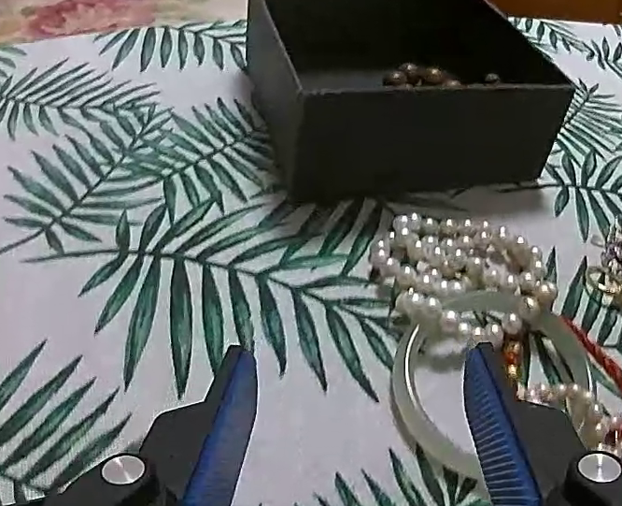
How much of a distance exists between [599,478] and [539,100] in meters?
0.194

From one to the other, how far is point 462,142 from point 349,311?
90 mm

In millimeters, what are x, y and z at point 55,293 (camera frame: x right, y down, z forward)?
(-96, 16, 200)

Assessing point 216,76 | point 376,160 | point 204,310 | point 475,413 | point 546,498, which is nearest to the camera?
point 546,498

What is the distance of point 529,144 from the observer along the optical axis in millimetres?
248

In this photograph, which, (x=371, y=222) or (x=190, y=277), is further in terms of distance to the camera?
(x=371, y=222)

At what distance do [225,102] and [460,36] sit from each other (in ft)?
0.472

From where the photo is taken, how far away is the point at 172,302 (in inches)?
8.01

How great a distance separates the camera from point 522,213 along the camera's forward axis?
25.3 centimetres

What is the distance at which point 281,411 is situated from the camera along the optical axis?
0.584 ft

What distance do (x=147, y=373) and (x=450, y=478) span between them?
0.102 meters

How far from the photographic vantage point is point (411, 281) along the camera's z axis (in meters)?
0.205

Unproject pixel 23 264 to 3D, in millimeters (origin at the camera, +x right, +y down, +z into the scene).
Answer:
(-114, 6, 207)

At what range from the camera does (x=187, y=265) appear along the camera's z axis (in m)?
0.216

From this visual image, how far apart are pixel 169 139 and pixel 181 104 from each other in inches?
1.28

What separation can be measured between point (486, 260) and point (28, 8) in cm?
116.0

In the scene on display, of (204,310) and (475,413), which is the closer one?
(475,413)

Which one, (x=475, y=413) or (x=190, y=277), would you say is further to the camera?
(x=190, y=277)

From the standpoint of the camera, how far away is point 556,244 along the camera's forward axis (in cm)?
24.1

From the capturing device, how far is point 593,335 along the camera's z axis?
0.206 m

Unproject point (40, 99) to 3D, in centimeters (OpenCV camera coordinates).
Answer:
(-15.1, -8.1, 28.5)

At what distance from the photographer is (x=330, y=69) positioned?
0.324m

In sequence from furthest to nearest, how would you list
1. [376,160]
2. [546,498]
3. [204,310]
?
1. [376,160]
2. [204,310]
3. [546,498]
